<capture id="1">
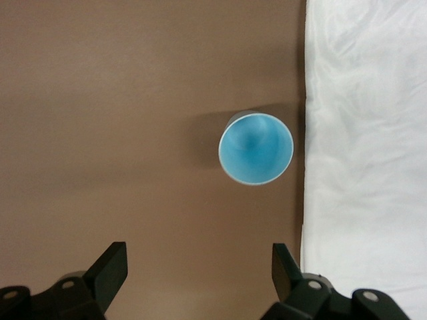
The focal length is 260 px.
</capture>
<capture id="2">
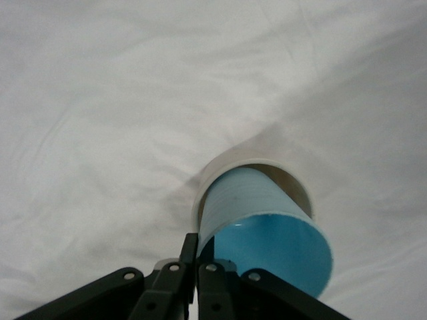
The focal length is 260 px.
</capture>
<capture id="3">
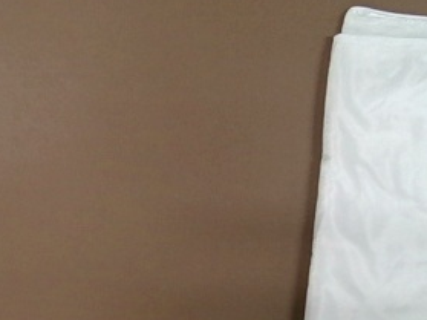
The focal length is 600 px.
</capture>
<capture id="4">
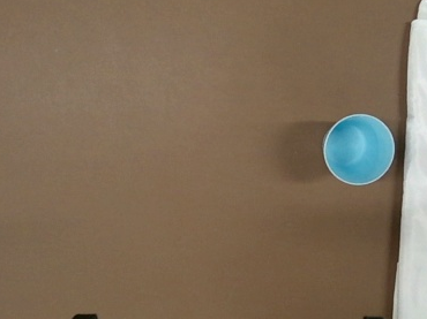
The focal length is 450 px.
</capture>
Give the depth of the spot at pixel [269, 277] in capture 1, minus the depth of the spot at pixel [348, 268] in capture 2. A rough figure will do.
14 cm.
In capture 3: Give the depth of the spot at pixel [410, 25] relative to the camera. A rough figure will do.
62 cm.
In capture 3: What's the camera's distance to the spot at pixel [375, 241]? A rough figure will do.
61 cm.
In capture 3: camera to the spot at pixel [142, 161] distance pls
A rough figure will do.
58 cm.
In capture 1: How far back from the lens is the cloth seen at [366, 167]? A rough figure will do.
35 cm.
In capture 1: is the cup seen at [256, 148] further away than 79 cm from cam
No.
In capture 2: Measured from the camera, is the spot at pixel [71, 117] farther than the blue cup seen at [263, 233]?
Yes.
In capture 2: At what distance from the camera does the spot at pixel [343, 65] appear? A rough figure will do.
25 cm.
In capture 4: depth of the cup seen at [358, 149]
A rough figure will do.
54 cm.
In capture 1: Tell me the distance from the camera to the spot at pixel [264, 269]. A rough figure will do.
43 cm.
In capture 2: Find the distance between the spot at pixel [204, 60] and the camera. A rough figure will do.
24 cm.
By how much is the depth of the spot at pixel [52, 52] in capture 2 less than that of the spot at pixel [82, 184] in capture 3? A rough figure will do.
34 cm.
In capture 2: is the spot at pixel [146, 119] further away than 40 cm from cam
No.
